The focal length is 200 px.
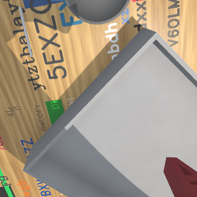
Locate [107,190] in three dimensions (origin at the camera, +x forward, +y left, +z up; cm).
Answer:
(38.0, -1.7, -17.4)

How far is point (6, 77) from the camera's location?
280mm

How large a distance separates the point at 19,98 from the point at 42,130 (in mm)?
65

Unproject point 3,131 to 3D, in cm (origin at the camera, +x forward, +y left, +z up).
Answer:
(31.7, 15.6, -5.4)

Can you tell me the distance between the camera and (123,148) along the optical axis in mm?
339

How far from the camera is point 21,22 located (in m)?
0.25

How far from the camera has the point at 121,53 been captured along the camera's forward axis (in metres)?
0.26

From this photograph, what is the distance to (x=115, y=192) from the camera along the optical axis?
0.38 m

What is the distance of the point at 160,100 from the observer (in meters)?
0.30

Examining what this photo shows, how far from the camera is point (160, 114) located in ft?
1.03

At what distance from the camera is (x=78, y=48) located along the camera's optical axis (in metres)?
0.27

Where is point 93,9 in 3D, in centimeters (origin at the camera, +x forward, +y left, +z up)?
(24.5, 0.6, 11.0)

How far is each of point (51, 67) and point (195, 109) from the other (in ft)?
0.74

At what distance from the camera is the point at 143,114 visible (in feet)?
1.03
